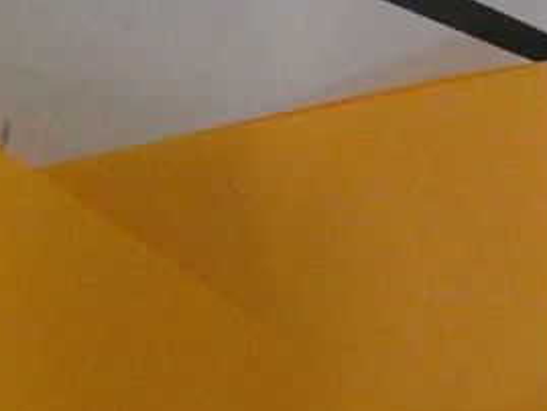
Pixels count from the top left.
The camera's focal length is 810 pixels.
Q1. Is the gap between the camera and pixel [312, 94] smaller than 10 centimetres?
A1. yes

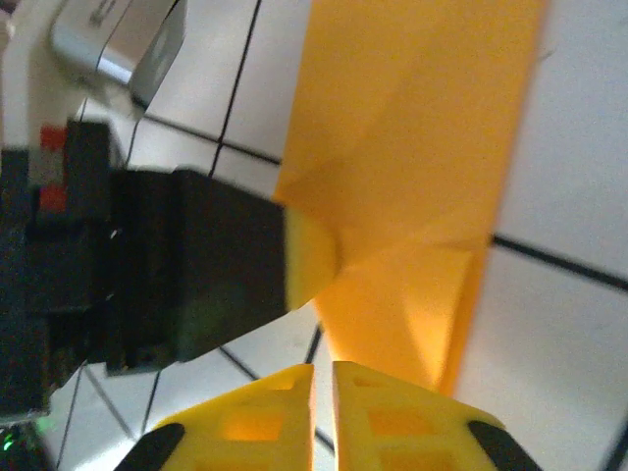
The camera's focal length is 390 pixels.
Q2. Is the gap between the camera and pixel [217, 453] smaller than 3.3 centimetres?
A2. no

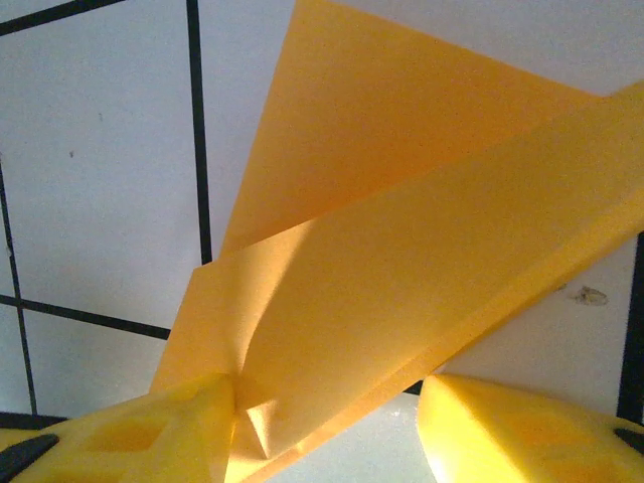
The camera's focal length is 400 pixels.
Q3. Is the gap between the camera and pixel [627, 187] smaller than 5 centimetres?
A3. no

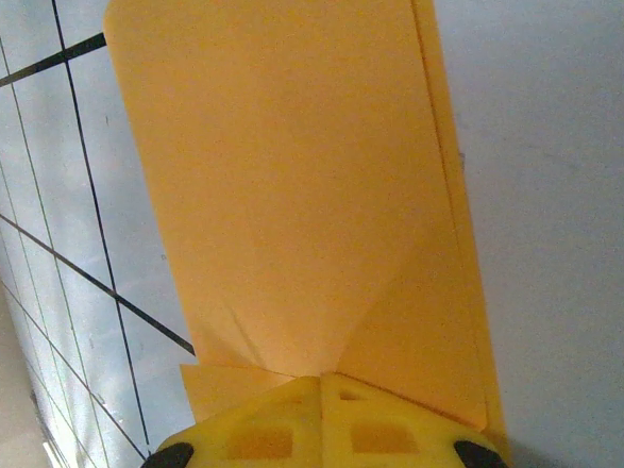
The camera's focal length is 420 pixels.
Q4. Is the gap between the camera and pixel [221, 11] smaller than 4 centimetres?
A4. no

